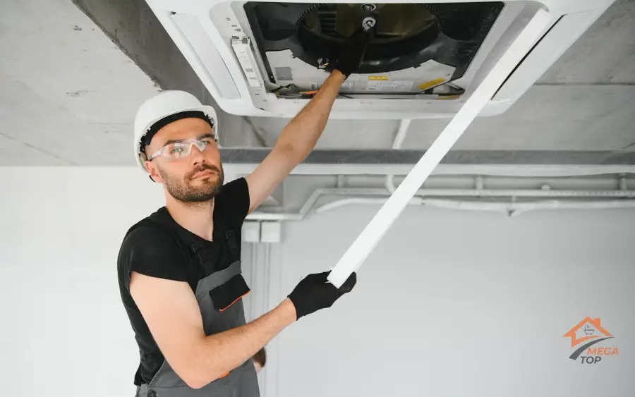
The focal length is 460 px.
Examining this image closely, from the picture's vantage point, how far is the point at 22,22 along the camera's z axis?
3.33ft

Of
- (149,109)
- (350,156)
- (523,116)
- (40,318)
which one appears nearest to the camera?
(149,109)

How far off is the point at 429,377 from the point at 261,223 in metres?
1.55

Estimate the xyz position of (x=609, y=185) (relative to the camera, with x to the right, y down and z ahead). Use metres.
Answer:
(2.06, -0.09, 3.27)

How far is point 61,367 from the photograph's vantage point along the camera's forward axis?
280cm

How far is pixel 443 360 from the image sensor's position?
318 centimetres

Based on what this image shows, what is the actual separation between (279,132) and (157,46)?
125cm

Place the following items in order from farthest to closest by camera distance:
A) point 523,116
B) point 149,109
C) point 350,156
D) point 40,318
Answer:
point 40,318
point 523,116
point 350,156
point 149,109

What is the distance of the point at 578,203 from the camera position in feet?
10.2

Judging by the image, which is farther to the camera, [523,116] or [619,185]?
[619,185]

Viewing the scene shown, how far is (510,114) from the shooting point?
2.23 metres

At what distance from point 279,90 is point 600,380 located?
10.7 feet

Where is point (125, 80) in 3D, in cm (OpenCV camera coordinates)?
(-55, -34, 134)

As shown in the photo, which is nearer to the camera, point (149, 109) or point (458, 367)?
point (149, 109)

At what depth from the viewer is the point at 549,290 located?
3230mm

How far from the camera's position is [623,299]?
10.6 feet

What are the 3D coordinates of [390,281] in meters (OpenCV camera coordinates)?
(0.51, 0.57, 3.22)

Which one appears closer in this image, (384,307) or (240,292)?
(240,292)

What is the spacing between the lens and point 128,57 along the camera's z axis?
3.86 feet

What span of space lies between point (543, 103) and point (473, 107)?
1.45 meters

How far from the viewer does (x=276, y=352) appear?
3.21 metres

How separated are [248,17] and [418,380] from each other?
2.93 metres

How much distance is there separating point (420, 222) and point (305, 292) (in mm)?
2418
